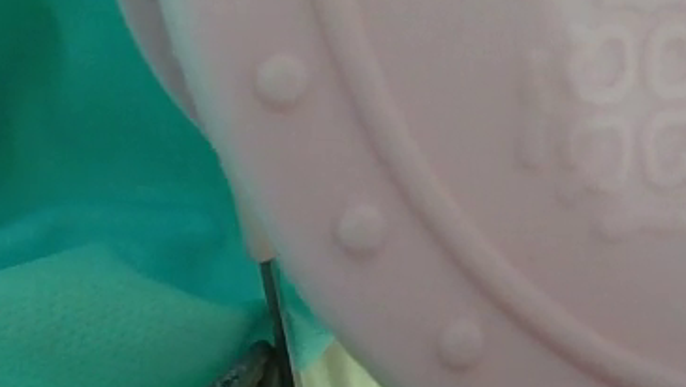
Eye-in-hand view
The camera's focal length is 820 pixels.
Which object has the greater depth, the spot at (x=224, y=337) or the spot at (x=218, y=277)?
spot at (x=218, y=277)

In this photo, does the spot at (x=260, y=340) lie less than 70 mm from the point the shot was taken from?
No.

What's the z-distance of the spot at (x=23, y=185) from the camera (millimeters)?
148

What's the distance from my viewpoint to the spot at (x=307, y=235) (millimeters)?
61

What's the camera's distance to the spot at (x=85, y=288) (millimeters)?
121

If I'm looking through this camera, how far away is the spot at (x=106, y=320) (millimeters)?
121

